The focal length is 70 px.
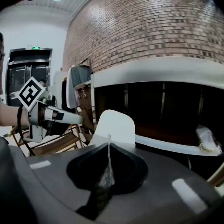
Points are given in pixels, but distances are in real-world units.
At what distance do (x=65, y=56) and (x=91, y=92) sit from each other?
2.948m

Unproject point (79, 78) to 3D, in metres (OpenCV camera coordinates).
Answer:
(-0.421, -0.432, 0.745)

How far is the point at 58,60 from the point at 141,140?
147.76 inches

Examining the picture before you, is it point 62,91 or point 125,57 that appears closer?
point 125,57

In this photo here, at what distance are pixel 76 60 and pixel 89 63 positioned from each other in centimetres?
112.1

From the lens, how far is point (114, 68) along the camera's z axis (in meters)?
0.242

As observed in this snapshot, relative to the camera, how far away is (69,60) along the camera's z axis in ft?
5.081

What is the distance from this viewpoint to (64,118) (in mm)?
148

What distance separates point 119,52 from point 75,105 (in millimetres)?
866

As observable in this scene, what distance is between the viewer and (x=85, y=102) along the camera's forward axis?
1.525 ft

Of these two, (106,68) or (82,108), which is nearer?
(82,108)

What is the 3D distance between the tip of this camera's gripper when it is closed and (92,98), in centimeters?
29.9

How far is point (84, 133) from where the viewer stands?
1.771 feet

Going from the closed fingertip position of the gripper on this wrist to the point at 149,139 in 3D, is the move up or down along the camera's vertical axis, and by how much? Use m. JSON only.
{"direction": "down", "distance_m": 0.065}

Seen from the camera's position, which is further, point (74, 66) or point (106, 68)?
point (106, 68)

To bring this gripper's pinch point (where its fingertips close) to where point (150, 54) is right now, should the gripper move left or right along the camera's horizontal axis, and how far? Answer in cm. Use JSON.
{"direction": "right", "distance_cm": 40.4}

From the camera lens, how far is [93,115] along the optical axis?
38.0 centimetres

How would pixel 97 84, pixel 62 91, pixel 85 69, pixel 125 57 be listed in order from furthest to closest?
pixel 62 91 → pixel 85 69 → pixel 125 57 → pixel 97 84

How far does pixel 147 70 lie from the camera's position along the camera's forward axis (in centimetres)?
17.5

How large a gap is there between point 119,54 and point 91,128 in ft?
3.010

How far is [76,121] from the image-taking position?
168mm

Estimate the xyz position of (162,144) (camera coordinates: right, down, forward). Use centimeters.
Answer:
(20.0, 13.3, 21.2)

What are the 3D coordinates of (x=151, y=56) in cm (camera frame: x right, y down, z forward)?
(40.2, -56.1, 49.2)

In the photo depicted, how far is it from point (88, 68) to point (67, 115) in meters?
0.967

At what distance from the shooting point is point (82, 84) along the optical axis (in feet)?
1.326

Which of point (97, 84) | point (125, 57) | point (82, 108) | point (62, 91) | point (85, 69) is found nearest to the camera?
point (97, 84)

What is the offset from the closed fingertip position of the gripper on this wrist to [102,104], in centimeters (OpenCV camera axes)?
(-5.5, -10.0, 31.4)
